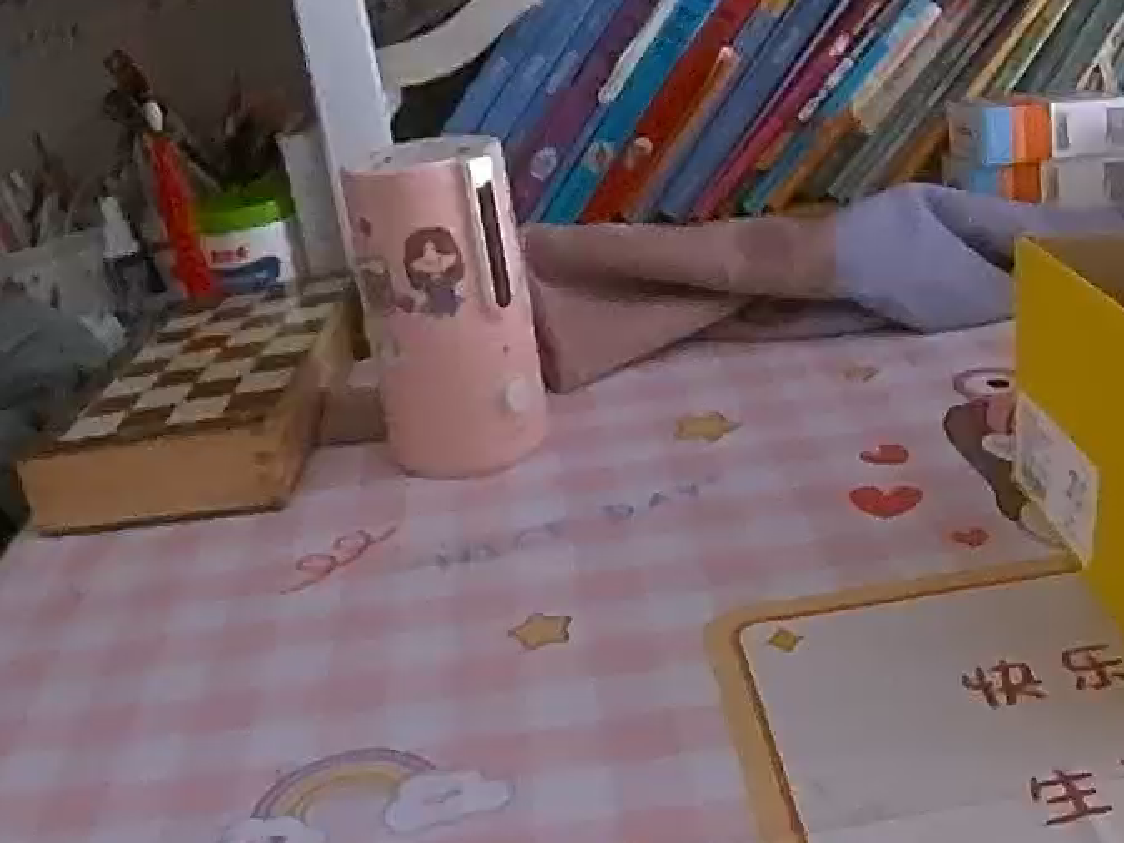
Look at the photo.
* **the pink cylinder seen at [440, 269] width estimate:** 0.08 m
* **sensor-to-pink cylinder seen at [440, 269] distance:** 0.58 m
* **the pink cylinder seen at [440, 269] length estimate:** 0.17 m
